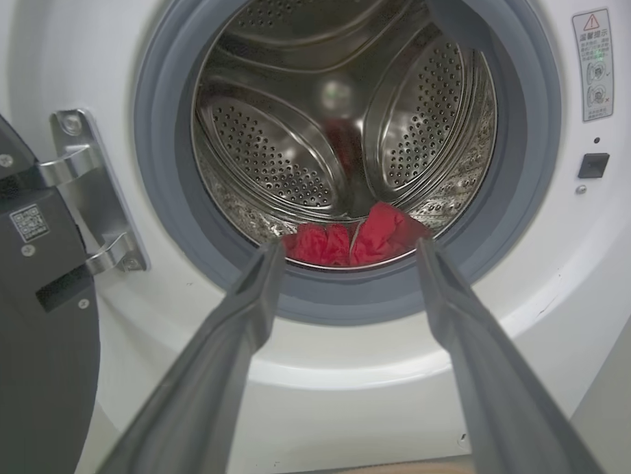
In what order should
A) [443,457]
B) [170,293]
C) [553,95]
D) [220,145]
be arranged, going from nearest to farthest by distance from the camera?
[553,95] → [170,293] → [443,457] → [220,145]

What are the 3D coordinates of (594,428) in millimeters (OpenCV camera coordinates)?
(465, 324, 511)

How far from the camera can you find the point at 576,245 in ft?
0.99

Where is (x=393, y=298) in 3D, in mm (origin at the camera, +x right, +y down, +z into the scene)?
(81, 65, 349)

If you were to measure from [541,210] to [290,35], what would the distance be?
1.514 ft

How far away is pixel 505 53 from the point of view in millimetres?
227

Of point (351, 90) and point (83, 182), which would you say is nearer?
point (83, 182)

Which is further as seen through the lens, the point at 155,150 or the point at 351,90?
the point at 351,90

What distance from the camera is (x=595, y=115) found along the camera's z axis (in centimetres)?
23.8

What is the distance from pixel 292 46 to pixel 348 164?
8.89 inches

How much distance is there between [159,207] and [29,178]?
8.4 centimetres

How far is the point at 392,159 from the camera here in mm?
655

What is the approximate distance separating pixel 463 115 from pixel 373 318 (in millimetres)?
457

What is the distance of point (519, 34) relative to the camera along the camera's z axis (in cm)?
21.1

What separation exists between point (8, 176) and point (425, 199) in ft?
1.92

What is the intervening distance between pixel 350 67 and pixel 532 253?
16.97 inches

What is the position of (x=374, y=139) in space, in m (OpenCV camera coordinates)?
(0.112, -0.187, 0.637)

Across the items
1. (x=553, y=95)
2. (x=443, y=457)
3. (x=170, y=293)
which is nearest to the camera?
(x=553, y=95)

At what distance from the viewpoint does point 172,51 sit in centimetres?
23.2

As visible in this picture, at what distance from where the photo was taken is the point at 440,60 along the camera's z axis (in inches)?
22.55

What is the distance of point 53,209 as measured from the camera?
9.55 inches

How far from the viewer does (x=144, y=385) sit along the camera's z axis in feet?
1.28

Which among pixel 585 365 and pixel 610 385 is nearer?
pixel 585 365
